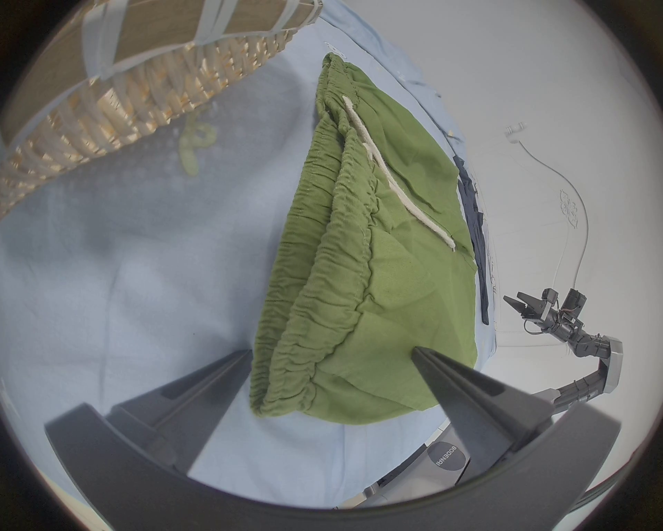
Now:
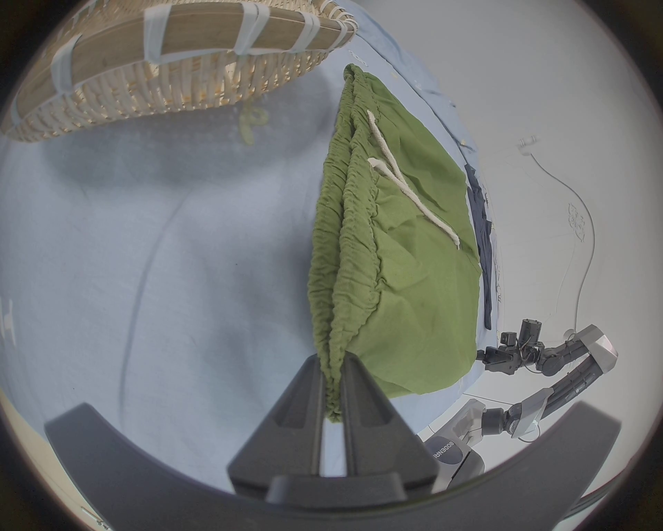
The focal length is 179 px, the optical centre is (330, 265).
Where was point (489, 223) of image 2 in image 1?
[480, 214]
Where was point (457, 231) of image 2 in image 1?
[451, 234]
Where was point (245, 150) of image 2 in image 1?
[187, 184]
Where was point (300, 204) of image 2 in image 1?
[263, 245]
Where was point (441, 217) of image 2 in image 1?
[435, 225]
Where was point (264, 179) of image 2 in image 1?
[213, 220]
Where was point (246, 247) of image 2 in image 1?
[199, 315]
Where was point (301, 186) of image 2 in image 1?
[262, 220]
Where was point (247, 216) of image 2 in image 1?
[195, 275]
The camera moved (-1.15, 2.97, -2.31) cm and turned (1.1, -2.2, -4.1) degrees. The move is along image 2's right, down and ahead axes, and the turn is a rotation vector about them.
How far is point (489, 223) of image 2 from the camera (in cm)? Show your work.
Match in image 1: (480, 214)
Lens distortion: too large to triangulate
Depth ≈ 67.8 cm
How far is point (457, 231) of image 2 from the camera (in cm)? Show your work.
Match in image 1: (451, 234)
Lens distortion: too large to triangulate
Depth ≈ 24.7 cm
